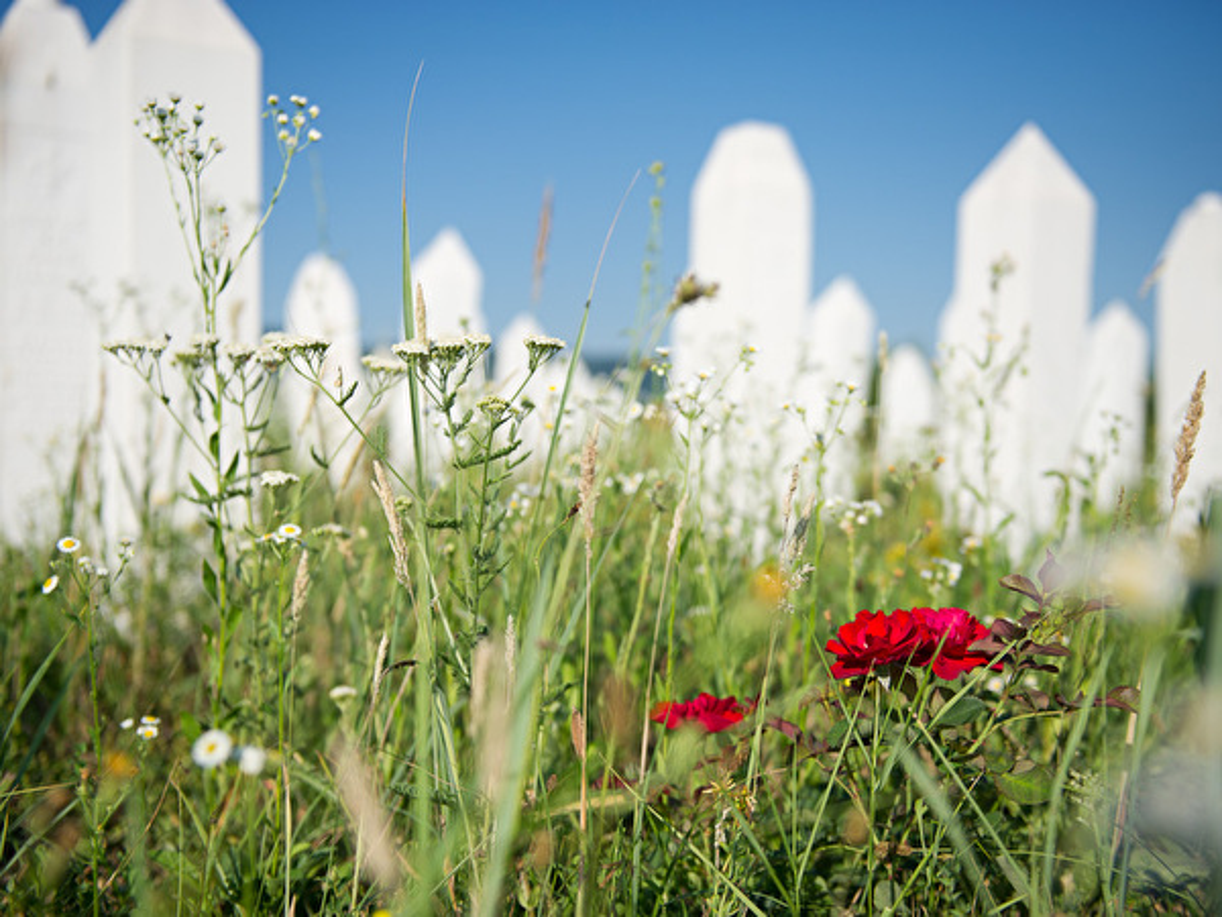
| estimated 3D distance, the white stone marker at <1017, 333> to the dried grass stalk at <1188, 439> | 1.8 meters. |
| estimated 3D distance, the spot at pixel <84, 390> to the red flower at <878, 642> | 1.6 meters. |
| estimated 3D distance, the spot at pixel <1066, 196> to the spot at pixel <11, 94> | 2.0 meters. |
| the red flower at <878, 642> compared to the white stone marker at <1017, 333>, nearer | The red flower. |
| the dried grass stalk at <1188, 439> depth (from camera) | 0.7 meters. |
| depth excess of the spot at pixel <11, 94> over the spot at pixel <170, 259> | 0.3 meters. |
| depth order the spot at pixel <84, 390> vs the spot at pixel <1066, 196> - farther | The spot at pixel <1066, 196>. |
